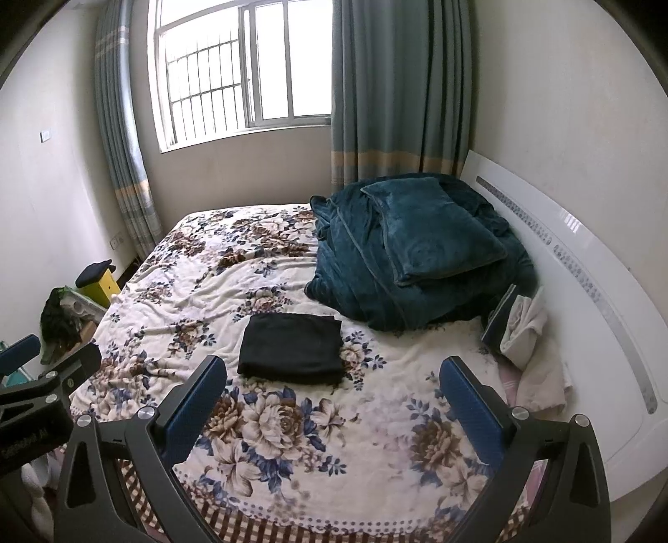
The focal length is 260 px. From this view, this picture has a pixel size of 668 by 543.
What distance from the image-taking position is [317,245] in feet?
3.911

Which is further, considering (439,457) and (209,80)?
(209,80)

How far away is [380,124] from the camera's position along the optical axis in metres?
1.329

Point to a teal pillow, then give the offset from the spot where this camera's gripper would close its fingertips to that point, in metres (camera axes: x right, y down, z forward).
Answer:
[430, 230], offset (0.351, -0.224, 0.708)

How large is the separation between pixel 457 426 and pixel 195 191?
2209 millimetres

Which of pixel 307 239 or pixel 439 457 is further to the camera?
pixel 307 239

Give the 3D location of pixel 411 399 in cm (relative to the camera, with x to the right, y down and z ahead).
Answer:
(22.8, 32.1, 64.4)

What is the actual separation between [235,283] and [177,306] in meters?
0.270

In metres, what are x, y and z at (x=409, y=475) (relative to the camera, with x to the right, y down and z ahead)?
(0.193, 0.460, 0.477)

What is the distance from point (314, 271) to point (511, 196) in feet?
3.221

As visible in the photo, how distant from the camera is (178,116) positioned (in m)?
1.541

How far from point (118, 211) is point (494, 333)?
2806mm

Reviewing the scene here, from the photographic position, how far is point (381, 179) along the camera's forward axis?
1.291 m

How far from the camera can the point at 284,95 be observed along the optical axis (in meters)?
1.418

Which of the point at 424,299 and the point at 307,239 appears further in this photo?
the point at 307,239

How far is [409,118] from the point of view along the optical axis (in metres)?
1.287

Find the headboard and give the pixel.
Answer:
(585, 267)

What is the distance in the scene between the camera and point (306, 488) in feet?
1.532

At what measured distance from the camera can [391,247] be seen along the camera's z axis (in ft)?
2.908
